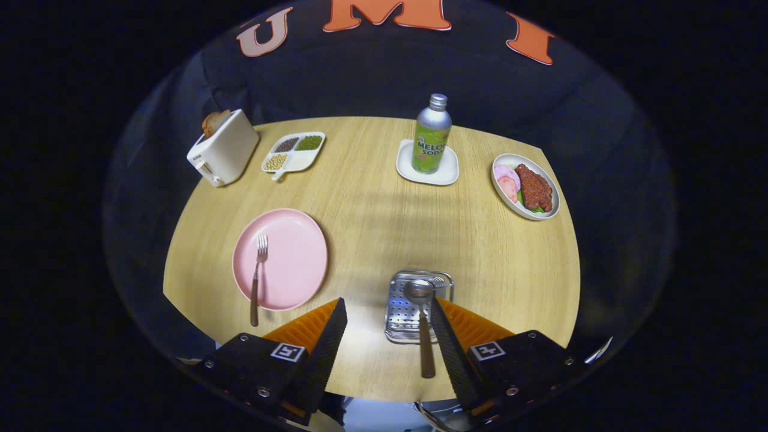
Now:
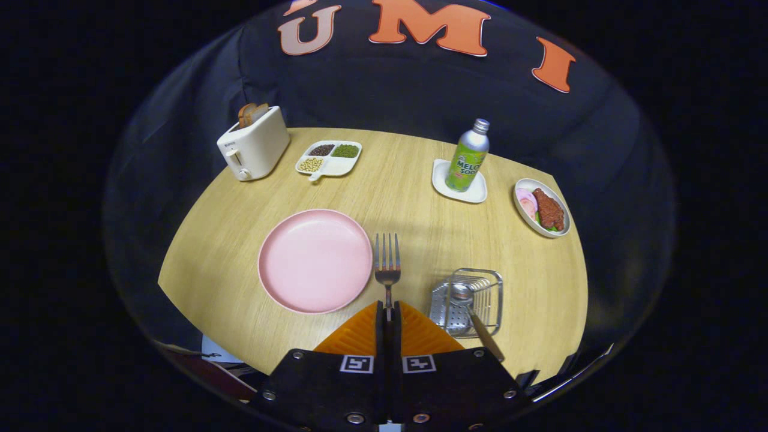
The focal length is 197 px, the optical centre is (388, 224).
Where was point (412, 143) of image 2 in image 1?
[379, 125]
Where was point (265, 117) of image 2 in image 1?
[226, 124]
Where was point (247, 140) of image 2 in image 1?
[212, 150]
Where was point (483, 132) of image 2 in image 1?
[441, 108]
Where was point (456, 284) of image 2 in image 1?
[415, 280]
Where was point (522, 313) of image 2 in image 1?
[497, 308]
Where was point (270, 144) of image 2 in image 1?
[236, 148]
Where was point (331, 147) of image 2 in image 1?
[295, 141]
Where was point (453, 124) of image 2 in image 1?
[424, 100]
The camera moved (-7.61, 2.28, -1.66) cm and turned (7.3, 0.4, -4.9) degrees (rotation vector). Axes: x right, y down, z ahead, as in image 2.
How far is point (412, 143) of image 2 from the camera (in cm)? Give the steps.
Match in image 1: (379, 125)
Lens distortion: too large to triangulate
Estimated depth ≈ 53.4 cm
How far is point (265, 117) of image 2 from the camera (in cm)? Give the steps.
Match in image 1: (226, 124)
Lens distortion: too large to triangulate
Estimated depth ≈ 34.3 cm
